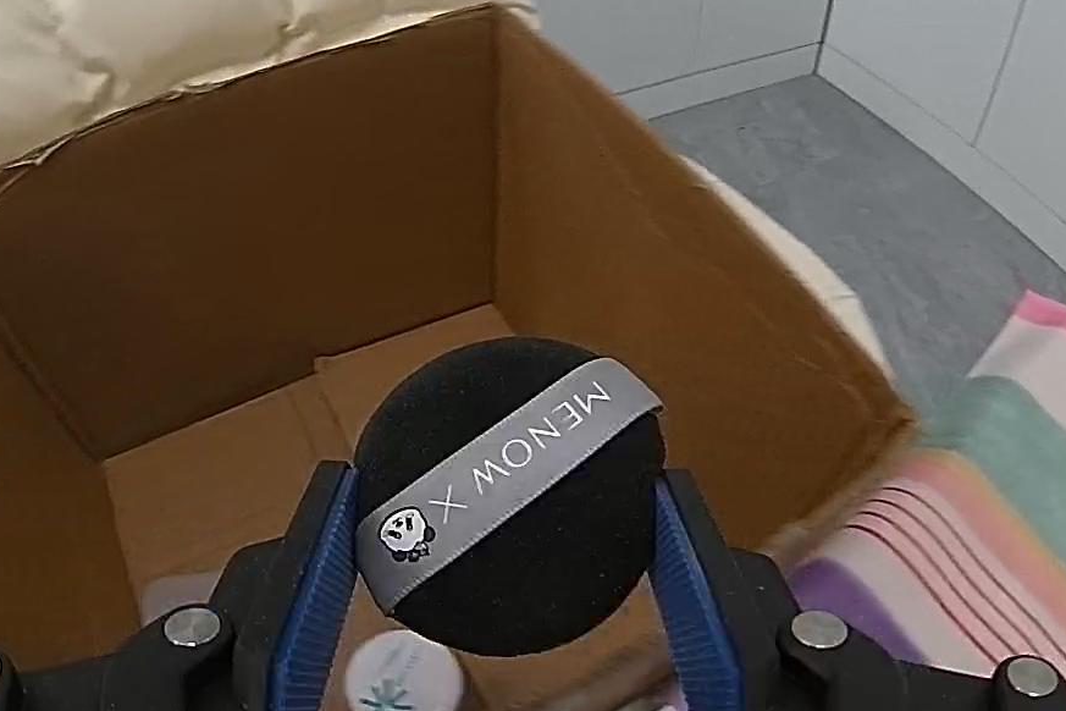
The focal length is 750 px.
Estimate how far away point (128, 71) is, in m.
0.453
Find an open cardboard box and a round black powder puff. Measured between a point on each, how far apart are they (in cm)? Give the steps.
Open cardboard box: pixel (249, 280), depth ≈ 38.5 cm
Round black powder puff: pixel (530, 585), depth ≈ 10.4 cm
Difference in the image plane ≈ 14.4 cm
Depth difference = 38.5 - 10.4 = 28.1 cm
Distance = sqrt(difference in the image plane^2 + depth difference^2) = sqrt(14.4^2 + 28.1^2) = 31.6 cm
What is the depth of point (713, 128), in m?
1.364
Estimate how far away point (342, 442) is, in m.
0.425
